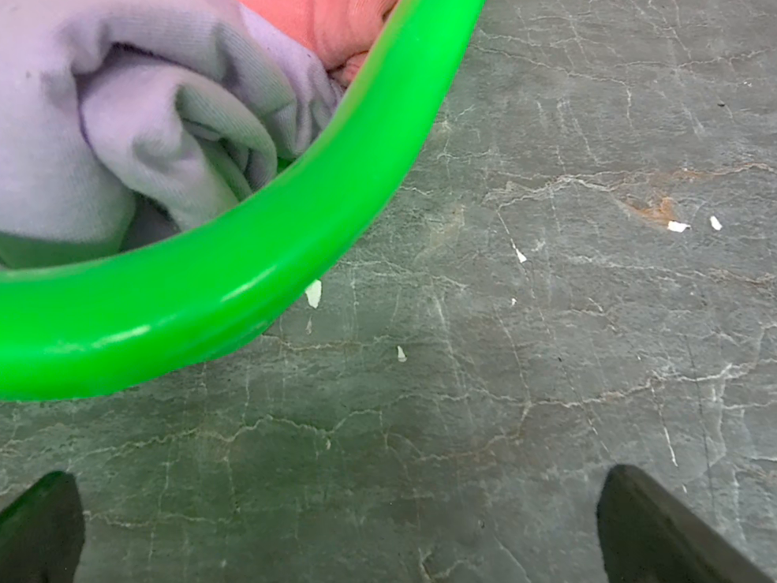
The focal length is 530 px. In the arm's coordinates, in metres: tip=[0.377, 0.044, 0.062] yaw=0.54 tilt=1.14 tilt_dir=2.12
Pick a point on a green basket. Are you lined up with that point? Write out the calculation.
Green basket: pixel (76, 323)
Spot straight below the gripper: (338, 561)
Offset right in the picture ~ -0.031 m
Offset up in the picture ~ 0.011 m
Picture right, in the arm's axes = (cos(yaw), sin(yaw)) = (cos(0.54), sin(0.54)) = (0.858, 0.514)
Picture up, in the arm's axes = (-sin(yaw), cos(yaw)) = (-0.514, 0.858)
Move = offset right * picture right + offset up * picture up = -0.031 * (0.858, 0.514) + 0.011 * (-0.514, 0.858) = (-0.032, -0.006) m
Goal = tip + move = (0.377, 0.044) + (-0.032, -0.006) = (0.345, 0.038) m
Distance to move = sqrt((-0.032)**2 + (-0.006)**2) = 0.033 m
Lined up (within 0.02 m)? 0.033 >= 0.02, so no
